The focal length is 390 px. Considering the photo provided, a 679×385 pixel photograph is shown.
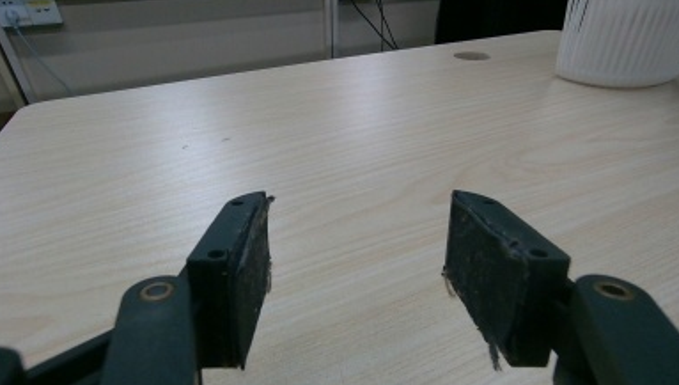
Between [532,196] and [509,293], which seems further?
[532,196]

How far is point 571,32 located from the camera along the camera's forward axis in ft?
1.361

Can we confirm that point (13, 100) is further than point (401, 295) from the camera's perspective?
Yes

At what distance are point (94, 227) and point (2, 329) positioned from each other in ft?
0.227

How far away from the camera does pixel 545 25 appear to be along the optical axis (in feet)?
4.479

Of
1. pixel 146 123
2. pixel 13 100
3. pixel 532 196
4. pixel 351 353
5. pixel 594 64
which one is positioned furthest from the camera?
pixel 13 100

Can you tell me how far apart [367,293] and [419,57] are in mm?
485

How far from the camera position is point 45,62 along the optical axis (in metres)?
1.269

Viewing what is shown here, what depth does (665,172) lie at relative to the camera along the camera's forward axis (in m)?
0.272

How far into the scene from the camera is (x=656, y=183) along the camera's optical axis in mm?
259

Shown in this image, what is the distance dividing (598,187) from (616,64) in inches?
8.53

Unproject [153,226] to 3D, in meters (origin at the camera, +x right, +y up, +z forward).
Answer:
(-0.105, -0.019, 0.212)

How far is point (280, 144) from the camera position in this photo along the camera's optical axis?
30.5cm

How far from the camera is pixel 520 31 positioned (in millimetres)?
1449

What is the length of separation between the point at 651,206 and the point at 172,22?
149.9 centimetres

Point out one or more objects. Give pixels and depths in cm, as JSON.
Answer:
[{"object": "basket", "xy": [632, 32], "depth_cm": 36.9}]

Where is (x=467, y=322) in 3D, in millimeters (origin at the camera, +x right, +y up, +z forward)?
(52, -53, 159)

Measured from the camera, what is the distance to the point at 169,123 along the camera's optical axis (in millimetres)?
344
